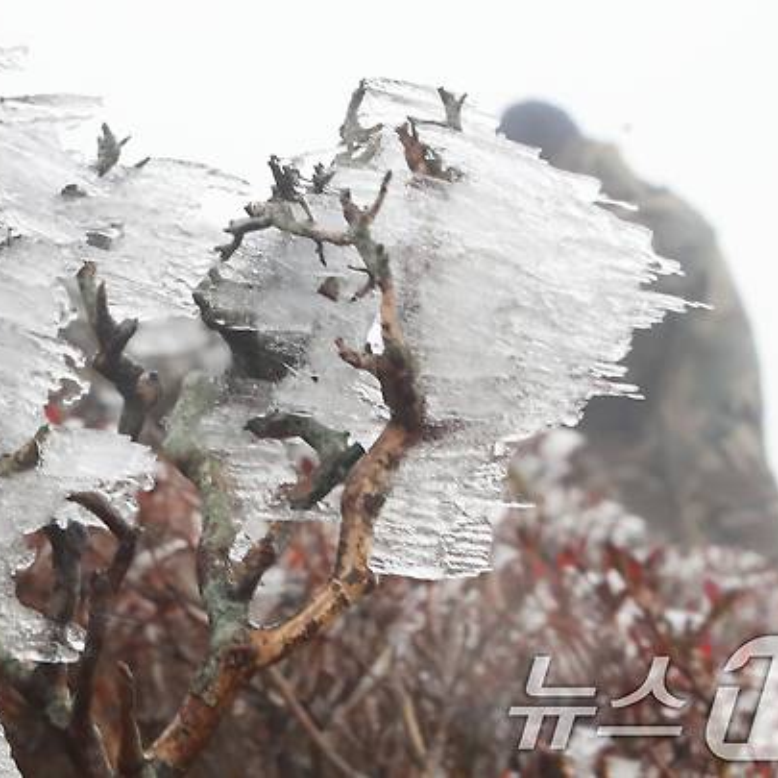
<question>From where this photo was taken, how far away is the frost-covered stem located at (354, 536)?</question>
<answer>about 88 centimeters</answer>
<question>How far does the camera sit from the ice crystal located at (458, 312)?</question>
<answer>about 90 centimeters</answer>
